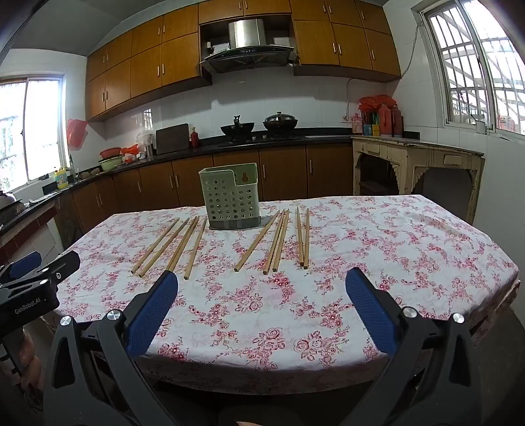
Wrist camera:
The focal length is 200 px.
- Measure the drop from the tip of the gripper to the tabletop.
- 13.6 cm.
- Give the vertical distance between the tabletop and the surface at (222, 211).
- 4.5 cm.
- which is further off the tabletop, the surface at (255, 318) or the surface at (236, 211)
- The surface at (236, 211).
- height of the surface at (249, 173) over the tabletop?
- 12.0 cm.
